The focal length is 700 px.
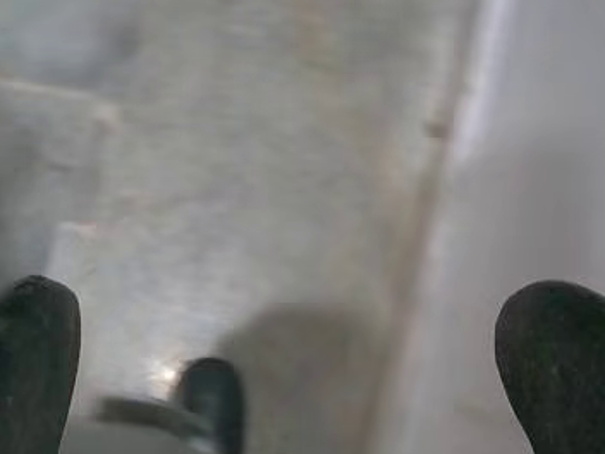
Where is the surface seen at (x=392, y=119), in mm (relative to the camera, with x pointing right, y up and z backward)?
(80, 97, -652)

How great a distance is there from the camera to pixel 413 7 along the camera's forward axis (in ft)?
2.180

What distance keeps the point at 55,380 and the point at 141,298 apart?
555mm

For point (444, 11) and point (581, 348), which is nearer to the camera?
point (581, 348)

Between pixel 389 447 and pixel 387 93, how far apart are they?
0.313 metres

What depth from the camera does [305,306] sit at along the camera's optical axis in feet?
2.072

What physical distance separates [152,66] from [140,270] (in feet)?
0.628

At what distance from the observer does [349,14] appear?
0.662m

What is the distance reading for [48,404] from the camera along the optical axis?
0.084 m

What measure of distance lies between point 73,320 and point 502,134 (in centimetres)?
48.8

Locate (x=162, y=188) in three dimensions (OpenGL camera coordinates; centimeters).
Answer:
(-13.0, 3.5, -63.9)

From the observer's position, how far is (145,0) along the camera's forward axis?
657 millimetres

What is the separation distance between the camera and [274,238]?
63.7cm

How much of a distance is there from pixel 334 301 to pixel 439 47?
25.1 centimetres

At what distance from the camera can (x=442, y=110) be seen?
0.656 m

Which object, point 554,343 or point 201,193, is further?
point 201,193

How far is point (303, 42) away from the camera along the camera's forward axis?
2.157ft

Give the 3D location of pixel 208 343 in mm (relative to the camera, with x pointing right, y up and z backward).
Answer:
(-86, -106, -626)

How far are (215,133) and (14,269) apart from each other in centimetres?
22.6

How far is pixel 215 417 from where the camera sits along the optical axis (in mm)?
600

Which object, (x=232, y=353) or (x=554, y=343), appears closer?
(x=554, y=343)
